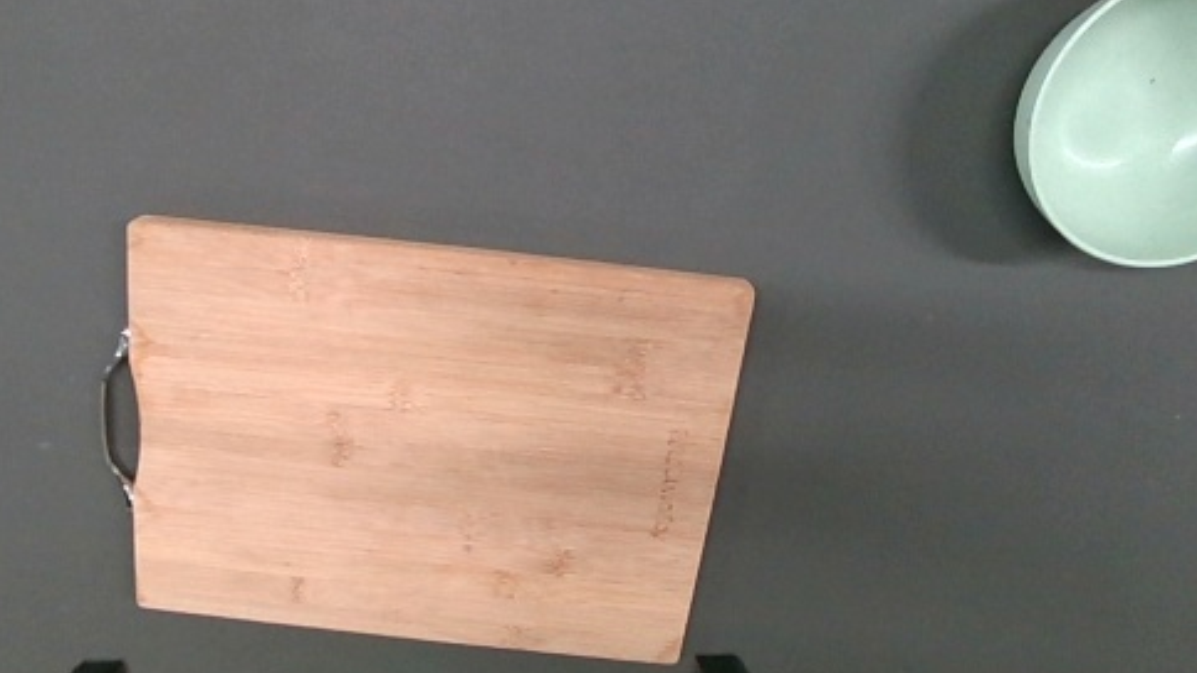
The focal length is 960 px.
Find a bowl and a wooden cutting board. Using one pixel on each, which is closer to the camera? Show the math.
Bowl: at (1141, 100), depth ≈ 46.9 cm
Wooden cutting board: at (409, 439), depth ≈ 53.4 cm
Comparison: 46.9 < 53.4
Answer: bowl
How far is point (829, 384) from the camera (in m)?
0.53
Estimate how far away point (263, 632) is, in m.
0.59
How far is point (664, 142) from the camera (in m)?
0.49
